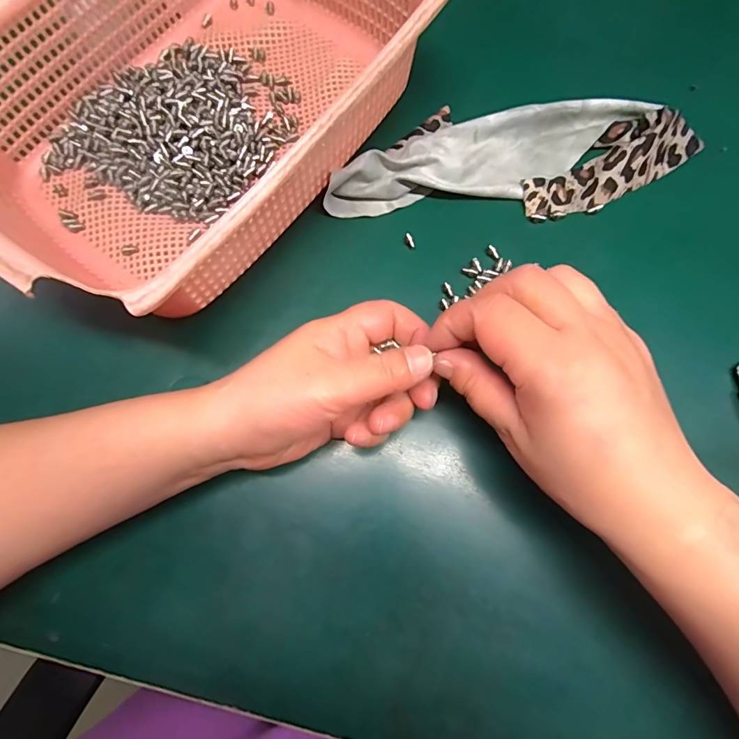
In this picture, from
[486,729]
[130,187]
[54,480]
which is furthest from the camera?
[130,187]

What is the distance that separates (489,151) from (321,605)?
1.000 ft

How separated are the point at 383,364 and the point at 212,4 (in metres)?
0.330

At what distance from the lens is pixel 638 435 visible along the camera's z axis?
158 millimetres

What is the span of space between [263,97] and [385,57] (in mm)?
128

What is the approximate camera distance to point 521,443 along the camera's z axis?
180 millimetres

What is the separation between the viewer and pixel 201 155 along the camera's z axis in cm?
28.0

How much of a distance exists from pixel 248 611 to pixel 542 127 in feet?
1.171

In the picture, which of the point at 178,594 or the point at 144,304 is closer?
the point at 144,304

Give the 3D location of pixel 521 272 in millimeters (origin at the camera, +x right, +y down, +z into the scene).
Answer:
(65, -41, 179)

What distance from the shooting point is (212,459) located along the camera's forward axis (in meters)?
0.200

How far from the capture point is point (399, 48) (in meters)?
0.218

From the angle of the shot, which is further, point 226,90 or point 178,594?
point 226,90

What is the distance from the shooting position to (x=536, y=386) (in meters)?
0.160

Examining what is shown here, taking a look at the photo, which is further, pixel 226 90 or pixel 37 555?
pixel 226 90

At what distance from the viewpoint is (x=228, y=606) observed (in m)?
0.220

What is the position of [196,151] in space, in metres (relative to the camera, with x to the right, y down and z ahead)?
(-0.116, -0.146, 0.280)

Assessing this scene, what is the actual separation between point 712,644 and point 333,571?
0.541ft

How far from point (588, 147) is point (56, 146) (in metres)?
0.368

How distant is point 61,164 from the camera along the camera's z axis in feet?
0.947

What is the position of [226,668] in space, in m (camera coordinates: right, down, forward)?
(-0.073, 0.152, 0.212)

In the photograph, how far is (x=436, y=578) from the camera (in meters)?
0.226

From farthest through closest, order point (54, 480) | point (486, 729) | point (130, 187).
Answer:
1. point (130, 187)
2. point (486, 729)
3. point (54, 480)
